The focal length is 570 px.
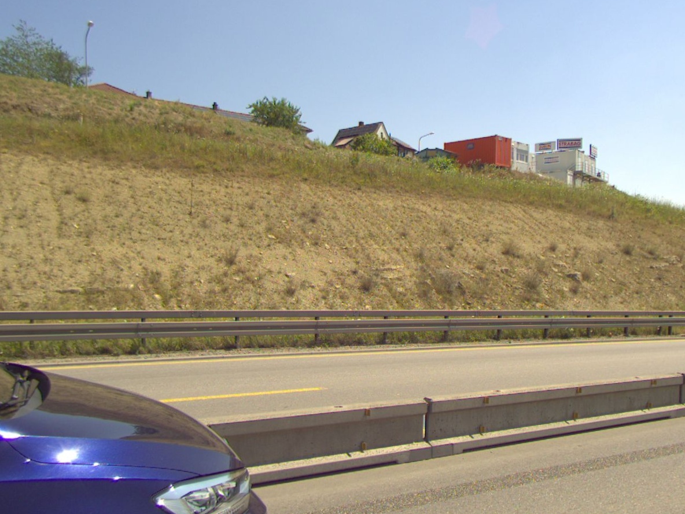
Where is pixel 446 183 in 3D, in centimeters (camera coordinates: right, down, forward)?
(595, -395, 3239)

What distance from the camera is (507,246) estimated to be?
89.5 feet

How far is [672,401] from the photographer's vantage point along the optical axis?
272 inches

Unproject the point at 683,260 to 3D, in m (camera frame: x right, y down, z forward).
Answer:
(21.04, 0.22, 34.64)

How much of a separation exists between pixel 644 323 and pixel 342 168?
614 inches

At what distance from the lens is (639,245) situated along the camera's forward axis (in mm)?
34119

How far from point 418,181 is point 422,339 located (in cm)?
1772

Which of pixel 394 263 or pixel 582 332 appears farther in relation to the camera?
pixel 394 263

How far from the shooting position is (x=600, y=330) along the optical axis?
61.9ft

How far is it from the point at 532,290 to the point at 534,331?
676cm

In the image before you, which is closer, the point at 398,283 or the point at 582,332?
the point at 582,332

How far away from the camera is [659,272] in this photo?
31215 millimetres

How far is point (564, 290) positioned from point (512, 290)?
3.33 m

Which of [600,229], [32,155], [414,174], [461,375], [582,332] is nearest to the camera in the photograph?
[461,375]

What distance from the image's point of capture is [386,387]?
8.13 m

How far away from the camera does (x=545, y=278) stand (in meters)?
25.8

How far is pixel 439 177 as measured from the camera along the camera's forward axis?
32.6 meters

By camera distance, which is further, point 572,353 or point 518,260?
point 518,260

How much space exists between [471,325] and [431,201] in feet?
45.5

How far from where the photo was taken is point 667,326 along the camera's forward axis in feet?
69.4

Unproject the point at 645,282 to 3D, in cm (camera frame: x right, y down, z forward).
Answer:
(1581, 125, 2923)

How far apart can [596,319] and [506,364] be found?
9.17m

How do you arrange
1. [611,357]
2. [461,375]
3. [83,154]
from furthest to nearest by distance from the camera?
[83,154] → [611,357] → [461,375]
